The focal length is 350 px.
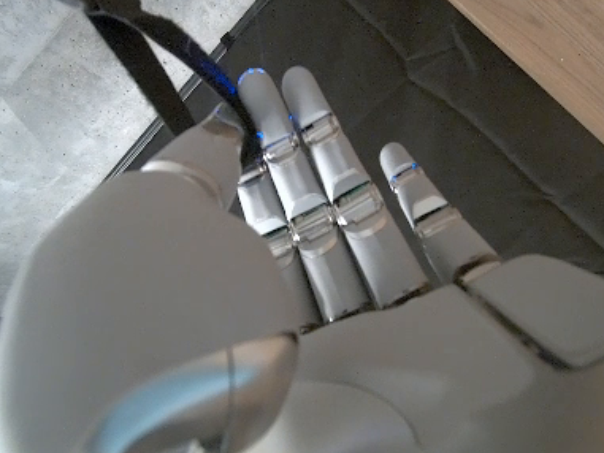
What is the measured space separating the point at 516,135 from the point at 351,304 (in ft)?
1.52

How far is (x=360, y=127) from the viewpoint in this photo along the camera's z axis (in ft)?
1.92

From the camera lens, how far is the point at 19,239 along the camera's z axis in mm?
1062

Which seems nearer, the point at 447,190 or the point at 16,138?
the point at 447,190

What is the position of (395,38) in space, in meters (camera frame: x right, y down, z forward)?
(0.158, -0.290, 0.591)

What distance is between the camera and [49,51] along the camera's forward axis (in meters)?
0.73

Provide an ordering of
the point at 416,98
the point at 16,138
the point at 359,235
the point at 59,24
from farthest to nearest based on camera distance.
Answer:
the point at 16,138, the point at 59,24, the point at 416,98, the point at 359,235

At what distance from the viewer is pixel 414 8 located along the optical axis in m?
0.59

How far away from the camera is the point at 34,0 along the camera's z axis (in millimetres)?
663

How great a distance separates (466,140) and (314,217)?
1.471ft

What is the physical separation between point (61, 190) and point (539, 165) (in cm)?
112.0

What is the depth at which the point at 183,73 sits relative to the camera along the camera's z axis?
0.90m

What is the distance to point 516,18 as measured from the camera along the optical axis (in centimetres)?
41.9

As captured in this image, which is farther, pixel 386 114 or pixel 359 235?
pixel 386 114

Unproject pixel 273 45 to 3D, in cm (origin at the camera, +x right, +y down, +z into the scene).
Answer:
(-5.7, -34.2, 72.8)

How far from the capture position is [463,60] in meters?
0.52

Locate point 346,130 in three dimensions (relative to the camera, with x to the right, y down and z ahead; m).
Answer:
(0.076, -0.149, 0.598)

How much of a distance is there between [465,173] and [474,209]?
51mm

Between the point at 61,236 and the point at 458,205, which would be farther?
the point at 458,205

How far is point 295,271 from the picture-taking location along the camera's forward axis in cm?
12.1

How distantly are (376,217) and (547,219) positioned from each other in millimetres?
411

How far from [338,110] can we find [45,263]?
601 millimetres

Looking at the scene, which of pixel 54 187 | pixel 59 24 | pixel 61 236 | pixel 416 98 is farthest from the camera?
pixel 54 187
